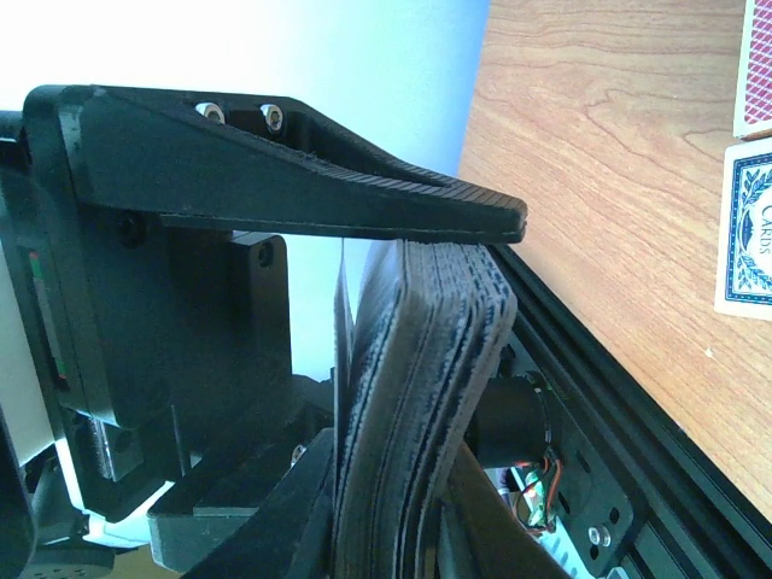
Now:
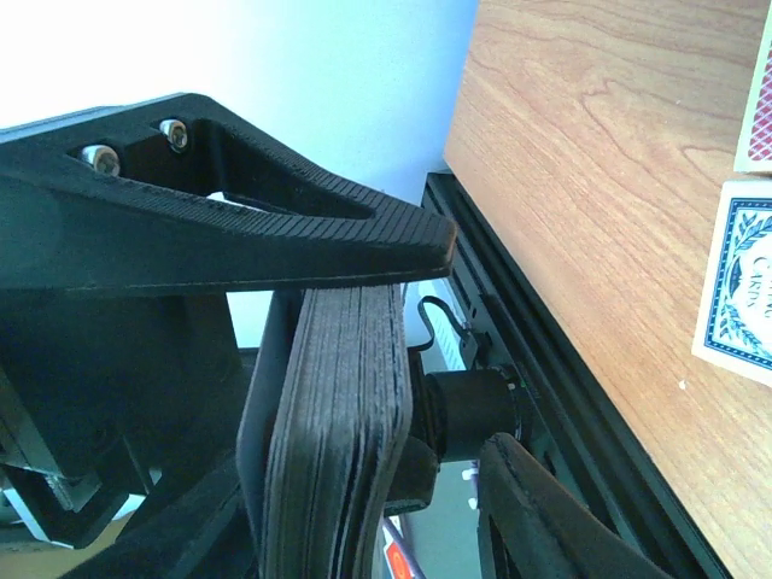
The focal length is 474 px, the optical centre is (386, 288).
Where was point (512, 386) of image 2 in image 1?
[538, 390]
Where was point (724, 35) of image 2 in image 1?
[710, 33]
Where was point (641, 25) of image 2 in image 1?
[634, 39]
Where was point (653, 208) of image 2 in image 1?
[662, 193]
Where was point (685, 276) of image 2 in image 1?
[700, 249]
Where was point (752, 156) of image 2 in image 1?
[748, 120]
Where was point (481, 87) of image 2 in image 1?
[489, 118]
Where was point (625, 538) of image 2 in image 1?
[668, 525]
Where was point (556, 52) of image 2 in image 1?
[558, 75]
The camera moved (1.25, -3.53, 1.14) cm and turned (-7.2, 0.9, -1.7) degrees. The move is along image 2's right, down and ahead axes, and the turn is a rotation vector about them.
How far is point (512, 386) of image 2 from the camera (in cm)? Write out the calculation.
Same point in image 1: (538, 390)
Lens distortion: small
With the camera's turn undone = (538, 390) rotated by (7.2, -0.9, 1.7) degrees = (525, 333)
Disparity in y = 333 − 386 = -53 px
Pixels from centre = 333 − 288 = 45 px
Depth = (focal length × move down − pixels from centre × move ahead) / disparity = (474 × (-3.53) − 45 × 1.14) / (-53) = (-1673.22 − 51.3) / (-53) = -1724.52 / (-53) = 32.5 cm
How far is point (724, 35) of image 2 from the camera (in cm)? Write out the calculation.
Same point in image 1: (710, 33)
Lens distortion: small
With the camera's turn undone = (710, 33) rotated by (7.2, -0.9, 1.7) degrees = (733, -36)
Disparity in y = -36 − 35 = -71 px
Pixels from centre = -36 − 288 = -324 px
Depth = (focal length × move down − pixels from centre × move ahead) / disparity = (474 × (-3.53) − (-324) × 1.14) / (-71) = (-1673.22 − (-369.36)) / (-71) = -1303.86 / (-71) = 18.4 cm
